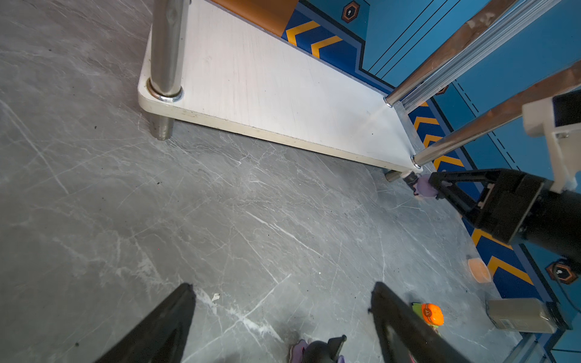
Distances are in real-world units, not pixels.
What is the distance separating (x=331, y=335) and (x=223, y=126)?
0.263 metres

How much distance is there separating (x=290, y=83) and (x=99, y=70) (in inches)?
9.43

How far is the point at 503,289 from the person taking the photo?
1.875ft

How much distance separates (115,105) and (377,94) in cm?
49.4

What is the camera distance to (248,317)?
208 mm

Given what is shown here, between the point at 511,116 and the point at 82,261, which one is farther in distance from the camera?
the point at 511,116

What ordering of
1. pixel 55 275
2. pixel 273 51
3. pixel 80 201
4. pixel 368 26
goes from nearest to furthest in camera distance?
pixel 55 275
pixel 80 201
pixel 273 51
pixel 368 26

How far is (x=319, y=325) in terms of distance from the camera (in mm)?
242

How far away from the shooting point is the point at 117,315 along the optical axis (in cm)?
16.2

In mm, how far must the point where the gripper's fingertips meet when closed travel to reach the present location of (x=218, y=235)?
151

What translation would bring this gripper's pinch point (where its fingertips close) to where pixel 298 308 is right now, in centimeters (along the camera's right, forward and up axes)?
(1.7, 14.4, -9.3)

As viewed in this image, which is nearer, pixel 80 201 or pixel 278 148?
pixel 80 201

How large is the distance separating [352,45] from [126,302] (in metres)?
0.708

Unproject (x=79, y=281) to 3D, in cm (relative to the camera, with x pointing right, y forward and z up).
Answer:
(-16.0, 15.9, -7.6)

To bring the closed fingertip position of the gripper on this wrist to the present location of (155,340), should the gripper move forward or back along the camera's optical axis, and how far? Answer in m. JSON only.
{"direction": "back", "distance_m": 0.032}

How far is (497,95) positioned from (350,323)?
784 millimetres

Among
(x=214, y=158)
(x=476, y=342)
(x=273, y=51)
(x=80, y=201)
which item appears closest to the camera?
(x=80, y=201)

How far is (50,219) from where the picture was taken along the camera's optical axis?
16.6 cm

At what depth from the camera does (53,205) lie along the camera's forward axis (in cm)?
16.9

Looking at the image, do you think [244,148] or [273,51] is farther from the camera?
[273,51]

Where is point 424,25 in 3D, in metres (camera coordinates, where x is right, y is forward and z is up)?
(0.403, 0.581, 0.407)

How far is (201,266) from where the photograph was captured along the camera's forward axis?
0.676 feet

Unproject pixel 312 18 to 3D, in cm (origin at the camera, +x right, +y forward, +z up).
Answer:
(7.3, 51.3, 37.7)

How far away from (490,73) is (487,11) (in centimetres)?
43.7

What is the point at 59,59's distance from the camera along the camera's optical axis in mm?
220

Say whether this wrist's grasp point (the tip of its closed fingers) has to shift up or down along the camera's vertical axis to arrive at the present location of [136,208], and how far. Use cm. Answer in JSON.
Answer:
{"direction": "up", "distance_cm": 2.2}

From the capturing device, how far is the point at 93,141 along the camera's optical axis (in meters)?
0.204
